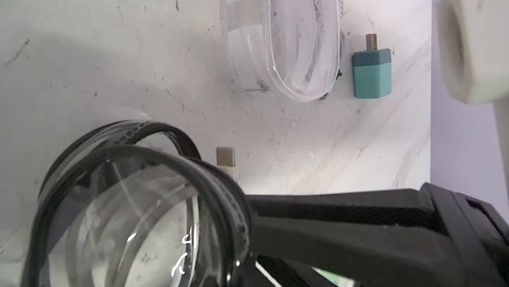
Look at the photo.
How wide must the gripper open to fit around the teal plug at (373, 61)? 3.9 cm
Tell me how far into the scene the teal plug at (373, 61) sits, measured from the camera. 32.0 cm
